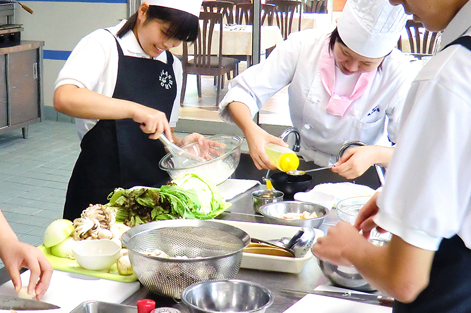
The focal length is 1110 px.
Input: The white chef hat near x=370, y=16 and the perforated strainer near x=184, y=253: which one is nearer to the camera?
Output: perforated strainer
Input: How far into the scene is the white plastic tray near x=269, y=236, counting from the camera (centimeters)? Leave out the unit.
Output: 228.7
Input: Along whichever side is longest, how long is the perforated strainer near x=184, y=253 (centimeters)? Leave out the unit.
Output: 22.2
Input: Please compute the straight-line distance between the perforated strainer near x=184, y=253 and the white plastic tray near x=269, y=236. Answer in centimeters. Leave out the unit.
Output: 25.3
